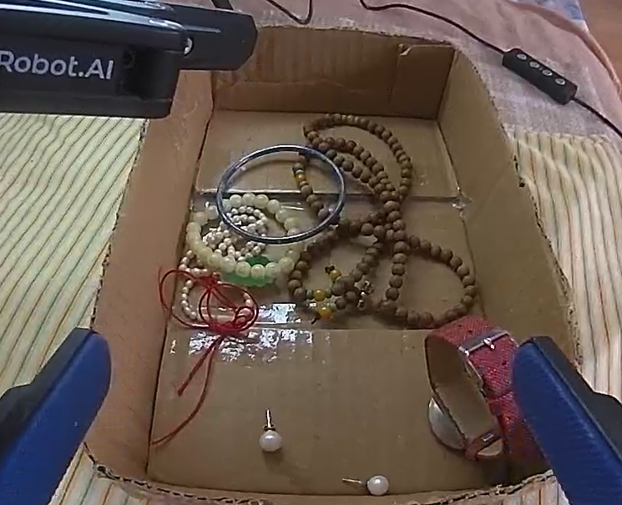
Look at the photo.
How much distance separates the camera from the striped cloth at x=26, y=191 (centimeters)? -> 29.3 centimeters
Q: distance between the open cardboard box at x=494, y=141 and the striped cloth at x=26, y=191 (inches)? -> 11.2 inches
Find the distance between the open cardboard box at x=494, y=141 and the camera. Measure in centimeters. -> 25.3 centimeters
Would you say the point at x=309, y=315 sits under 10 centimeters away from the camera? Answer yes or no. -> no
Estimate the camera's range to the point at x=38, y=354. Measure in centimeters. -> 22.9 centimeters
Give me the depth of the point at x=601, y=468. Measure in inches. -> 2.9 inches
